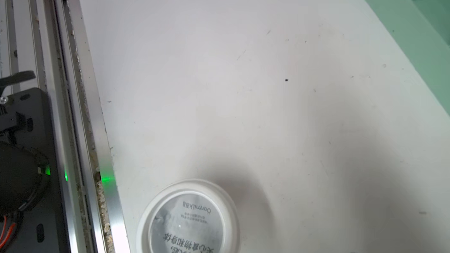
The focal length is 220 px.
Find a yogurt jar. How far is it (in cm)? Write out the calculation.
Position in the image: (186, 252)
Edge pixels: (138, 226), (238, 248)
Apparent size = sqrt((238 - 138)^2 + (248 - 226)^2) = 102 px
Real size ≈ 6.7 cm
Depth = focal length * real size / apparent size = 220 * 6.7 / 102 = 14.5 cm
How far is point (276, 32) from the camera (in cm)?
28.7
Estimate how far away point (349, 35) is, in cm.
28.9
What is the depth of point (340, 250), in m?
0.21
